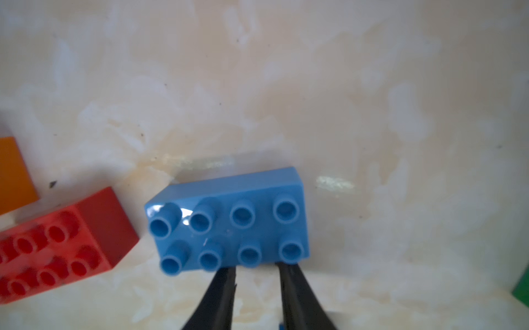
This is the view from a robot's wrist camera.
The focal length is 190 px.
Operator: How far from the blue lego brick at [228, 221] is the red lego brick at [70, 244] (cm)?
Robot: 6.7 centimetres
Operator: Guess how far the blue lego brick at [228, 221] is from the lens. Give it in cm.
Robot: 7.1 centimetres
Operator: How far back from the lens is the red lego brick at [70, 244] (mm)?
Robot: 76 millimetres
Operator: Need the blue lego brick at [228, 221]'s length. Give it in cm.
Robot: 5.8 centimetres
